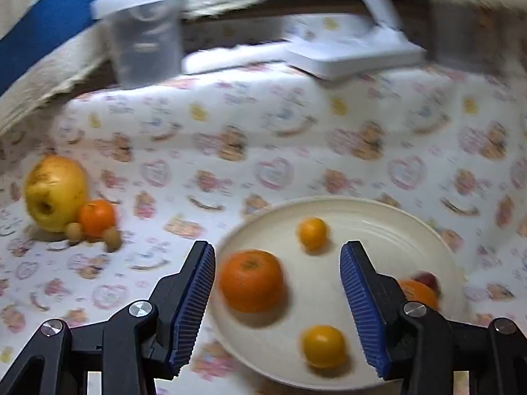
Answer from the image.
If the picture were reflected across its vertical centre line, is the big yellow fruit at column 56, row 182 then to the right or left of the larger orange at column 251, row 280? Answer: right
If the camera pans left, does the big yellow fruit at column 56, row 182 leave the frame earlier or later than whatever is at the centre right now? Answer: later
